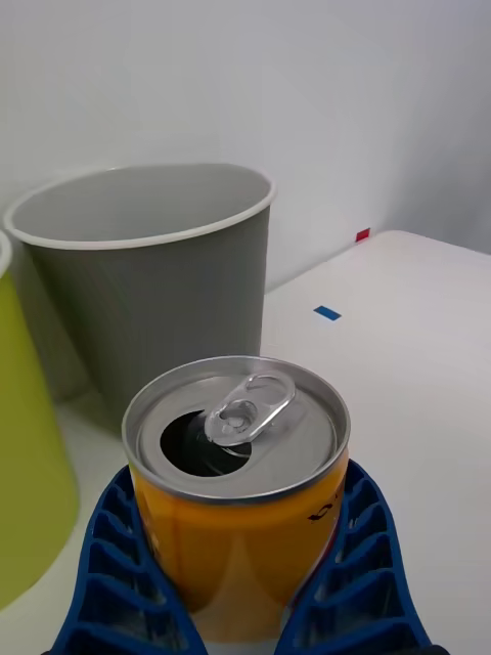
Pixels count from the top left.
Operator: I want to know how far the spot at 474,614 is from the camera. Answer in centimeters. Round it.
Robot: 27 cm.
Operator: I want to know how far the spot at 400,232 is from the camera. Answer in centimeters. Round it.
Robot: 78 cm.
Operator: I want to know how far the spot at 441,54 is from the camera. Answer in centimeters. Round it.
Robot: 66 cm.
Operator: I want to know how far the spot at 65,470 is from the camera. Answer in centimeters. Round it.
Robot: 32 cm.
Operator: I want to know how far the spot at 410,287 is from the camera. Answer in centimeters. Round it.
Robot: 62 cm.
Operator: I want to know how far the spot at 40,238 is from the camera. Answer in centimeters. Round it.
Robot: 25 cm.
